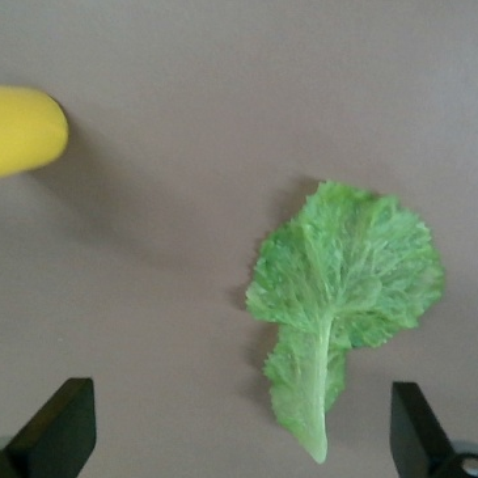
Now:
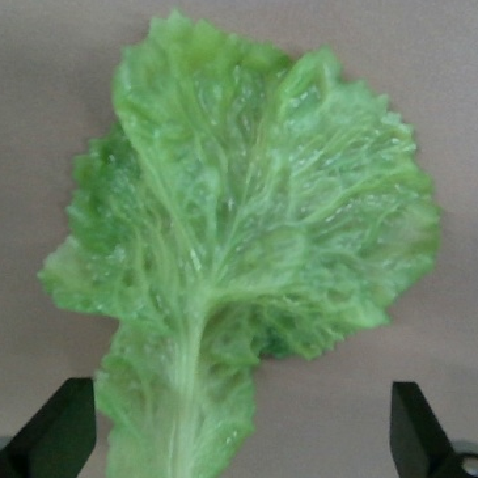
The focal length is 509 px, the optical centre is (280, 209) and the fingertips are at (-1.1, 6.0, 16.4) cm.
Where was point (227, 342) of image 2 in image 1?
[337, 337]
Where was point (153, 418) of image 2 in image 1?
[302, 376]
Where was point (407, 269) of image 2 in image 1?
[429, 298]
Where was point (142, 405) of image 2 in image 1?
[295, 371]
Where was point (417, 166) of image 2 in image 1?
[432, 247]
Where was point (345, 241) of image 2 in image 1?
[398, 284]
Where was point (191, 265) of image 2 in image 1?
[325, 296]
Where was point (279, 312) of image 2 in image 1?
[360, 321]
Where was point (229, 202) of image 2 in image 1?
[344, 265]
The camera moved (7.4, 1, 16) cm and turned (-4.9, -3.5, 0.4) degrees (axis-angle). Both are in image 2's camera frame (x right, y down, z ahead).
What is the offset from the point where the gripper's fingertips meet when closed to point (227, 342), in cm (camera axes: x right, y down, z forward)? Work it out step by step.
In image 1: (337, 337)
Lens distortion: small
With the camera's turn undone = (337, 337) rotated by (4.9, 3.5, -0.4) degrees = (368, 292)
Disparity in x = 368 - 227 = 141 px
Pixels from centre = 368 - 280 = 88 px
Depth = (focal length · move right - pixels from centre · move ahead) / disparity = (509 · 7.4 - 88 · 16) / 141 = (3766.6 - 1408) / 141 = 2358.6 / 141 = 16.7 cm
Right of the camera = (x - centre x) · depth / focal length = (227 - 280) · 16.7 / 509 = -1.7 cm
Down from the camera = (y - centre y) · depth / focal length = (342 - 209) · 16.7 / 509 = 4.4 cm
Offset = (right, down, depth) - fingertips = (-1.7, 4.4, 16.7) - (-1.1, 6.0, 16.4) = (-0.6, -1.6, 0.3) cm
If I closed now, would that point be between the fingertips? maybe
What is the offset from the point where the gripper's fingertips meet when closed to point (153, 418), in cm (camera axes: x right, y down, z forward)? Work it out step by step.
In image 1: (302, 376)
Lens distortion: small
With the camera's turn undone = (302, 376) rotated by (4.9, 3.5, -0.4) degrees = (333, 329)
Disparity in x = 333 - 153 = 180 px
Pixels from centre = 333 - 280 = 53 px
Depth = (focal length · move right - pixels from centre · move ahead) / disparity = (509 · 7.4 - 53 · 16) / 180 = (3766.6 - 848) / 180 = 2918.6 / 180 = 16.2 cm
Right of the camera = (x - centre x) · depth / focal length = (153 - 280) · 16.2 / 509 = -4.0 cm
Down from the camera = (y - centre y) · depth / focal length = (418 - 209) · 16.2 / 509 = 6.7 cm
Offset = (right, down, depth) - fingertips = (-4.0, 6.7, 16.2) - (-1.1, 6.0, 16.4) = (-2.9, 0.7, -0.2) cm
If I closed now, would that point be between the fingertips? maybe
